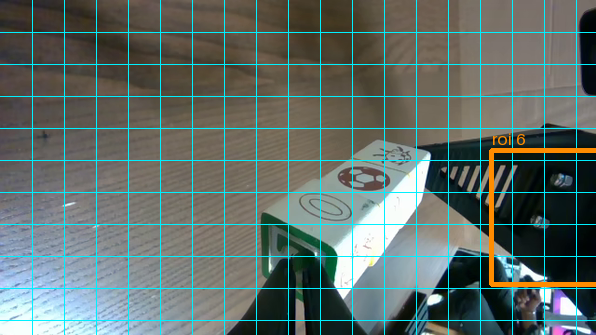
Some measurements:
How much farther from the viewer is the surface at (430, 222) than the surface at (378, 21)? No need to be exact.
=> 21 cm
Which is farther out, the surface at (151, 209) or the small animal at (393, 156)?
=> the surface at (151, 209)
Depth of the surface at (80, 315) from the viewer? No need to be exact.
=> 16 cm
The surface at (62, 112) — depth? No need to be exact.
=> 15 cm
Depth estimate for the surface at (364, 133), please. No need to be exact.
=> 38 cm
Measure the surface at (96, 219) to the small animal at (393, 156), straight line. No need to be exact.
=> 16 cm
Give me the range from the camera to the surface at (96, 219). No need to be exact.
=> 16 cm
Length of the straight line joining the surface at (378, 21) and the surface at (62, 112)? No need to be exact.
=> 37 cm
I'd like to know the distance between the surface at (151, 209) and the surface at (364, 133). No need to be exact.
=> 27 cm
